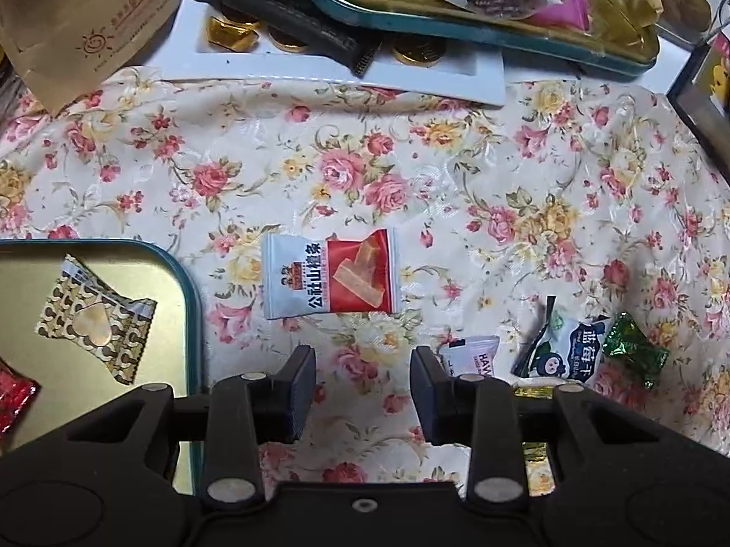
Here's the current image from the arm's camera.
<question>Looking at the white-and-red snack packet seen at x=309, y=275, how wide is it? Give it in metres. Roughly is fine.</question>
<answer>0.04 m</answer>
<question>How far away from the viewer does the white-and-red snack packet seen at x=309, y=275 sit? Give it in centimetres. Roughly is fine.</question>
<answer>25 cm</answer>
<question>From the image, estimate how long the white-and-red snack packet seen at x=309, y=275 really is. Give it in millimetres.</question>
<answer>77 mm</answer>
